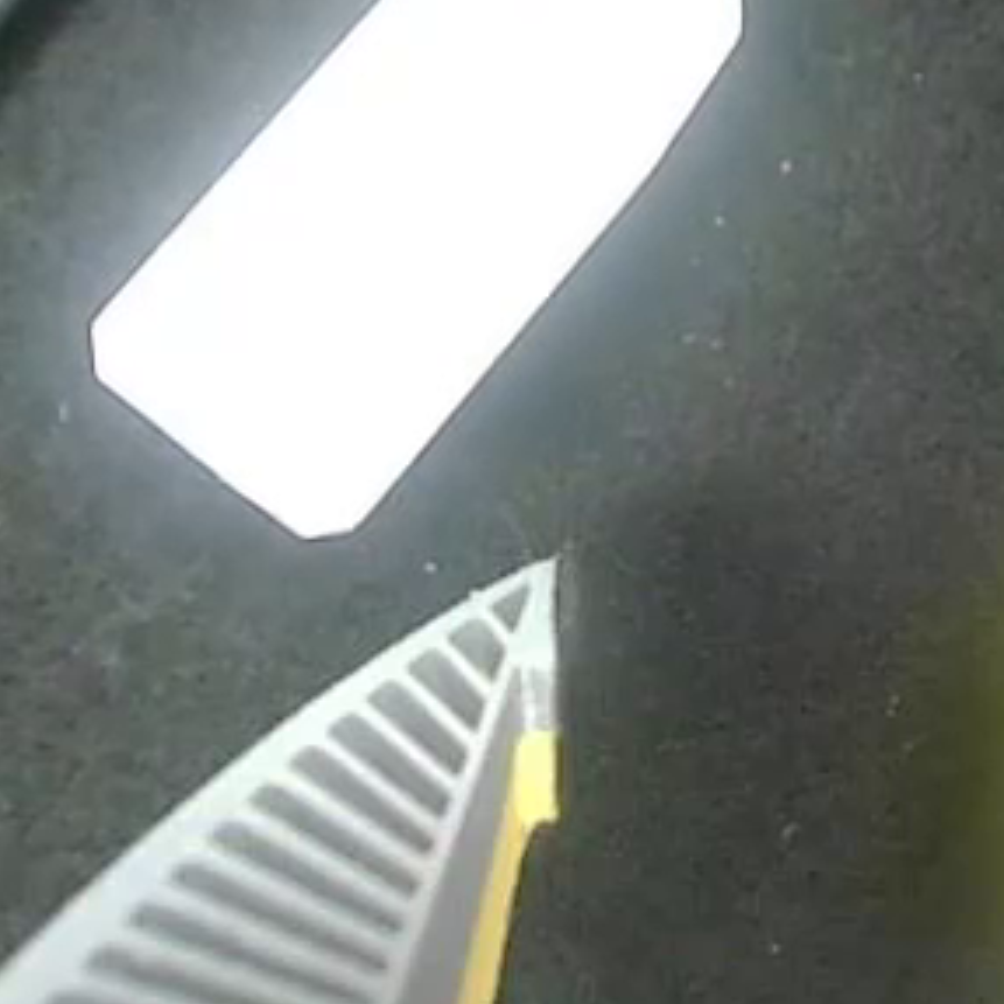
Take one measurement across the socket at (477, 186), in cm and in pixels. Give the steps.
Physical span ≈ 2.1 cm
Edges: (331, 55), (571, 269)
Span in pixels = sqrt((571 - 331)^2 + (269 - 55)^2) = 322 px
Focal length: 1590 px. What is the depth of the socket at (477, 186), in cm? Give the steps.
Depth = focal length * physical span / span in pixels = 1590 * 2.1 / 322 = 10.4 cm
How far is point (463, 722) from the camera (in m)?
0.11
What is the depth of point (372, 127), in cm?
10.2
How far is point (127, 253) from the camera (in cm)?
12.9
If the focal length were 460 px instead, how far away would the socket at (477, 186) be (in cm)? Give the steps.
Depth = focal length * physical span / span in pixels = 460 * 2.1 / 322 = 3.0 cm
